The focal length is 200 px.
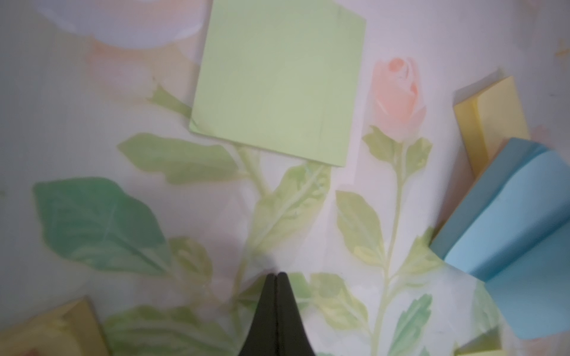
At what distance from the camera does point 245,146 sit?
3.84 inches

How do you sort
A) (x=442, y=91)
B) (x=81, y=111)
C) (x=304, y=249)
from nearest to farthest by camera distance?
(x=81, y=111) < (x=304, y=249) < (x=442, y=91)

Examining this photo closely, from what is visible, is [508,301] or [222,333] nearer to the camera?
[222,333]

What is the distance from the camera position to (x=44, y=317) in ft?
0.232

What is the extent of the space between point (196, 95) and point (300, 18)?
6.8cm

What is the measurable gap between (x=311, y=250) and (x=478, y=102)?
148 millimetres

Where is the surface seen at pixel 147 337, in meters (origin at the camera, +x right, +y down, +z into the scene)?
(-0.055, 0.065, 0.084)

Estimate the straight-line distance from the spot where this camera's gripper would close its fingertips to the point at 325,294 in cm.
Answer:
3.1

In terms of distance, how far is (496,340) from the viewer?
5.97 inches

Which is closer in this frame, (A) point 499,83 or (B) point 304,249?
(B) point 304,249

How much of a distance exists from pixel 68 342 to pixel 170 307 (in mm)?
31

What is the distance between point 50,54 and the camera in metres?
0.077

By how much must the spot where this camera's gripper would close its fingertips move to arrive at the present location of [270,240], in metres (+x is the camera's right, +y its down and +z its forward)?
(-0.005, -0.018, 0.005)

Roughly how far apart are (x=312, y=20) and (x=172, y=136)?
0.093 m

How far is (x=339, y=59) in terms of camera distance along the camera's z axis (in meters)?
0.113

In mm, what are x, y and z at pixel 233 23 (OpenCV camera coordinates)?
(-22, -67, 96)

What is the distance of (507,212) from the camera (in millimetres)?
118

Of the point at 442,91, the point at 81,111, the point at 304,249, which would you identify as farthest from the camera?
the point at 442,91

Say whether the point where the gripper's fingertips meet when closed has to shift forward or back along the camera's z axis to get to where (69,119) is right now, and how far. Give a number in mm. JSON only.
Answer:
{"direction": "back", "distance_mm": 17}

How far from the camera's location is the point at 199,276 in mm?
90

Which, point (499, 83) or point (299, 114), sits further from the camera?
point (499, 83)

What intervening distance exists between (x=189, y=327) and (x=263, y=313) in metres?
0.043

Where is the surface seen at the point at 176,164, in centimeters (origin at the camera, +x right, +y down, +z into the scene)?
(-4.5, -0.3, 8.9)

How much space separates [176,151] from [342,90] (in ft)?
0.302

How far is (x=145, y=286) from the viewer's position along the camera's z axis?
0.276 ft

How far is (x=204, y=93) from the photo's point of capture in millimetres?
92

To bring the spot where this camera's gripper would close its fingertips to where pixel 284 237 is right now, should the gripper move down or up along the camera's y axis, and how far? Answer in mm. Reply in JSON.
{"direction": "up", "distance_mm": 19}
